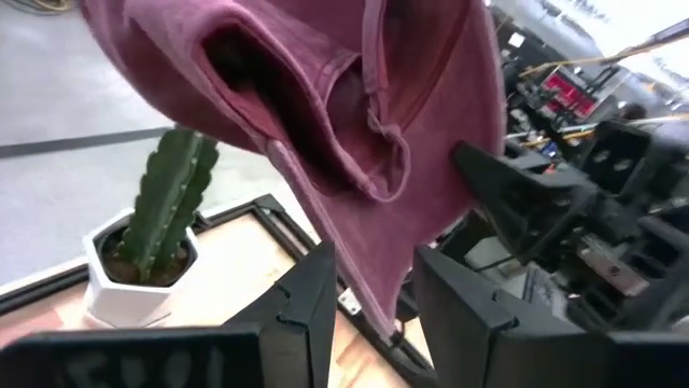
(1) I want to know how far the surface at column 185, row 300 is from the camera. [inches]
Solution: roughly 23.7 in
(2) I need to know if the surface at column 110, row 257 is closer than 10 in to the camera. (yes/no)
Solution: no
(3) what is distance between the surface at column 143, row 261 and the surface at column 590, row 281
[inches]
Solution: roughly 18.3 in
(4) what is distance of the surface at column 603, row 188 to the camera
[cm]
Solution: roughly 22.3 cm
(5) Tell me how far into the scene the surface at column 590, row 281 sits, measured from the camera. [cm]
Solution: roughly 18.9 cm
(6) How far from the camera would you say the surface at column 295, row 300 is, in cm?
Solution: roughly 6.8 cm
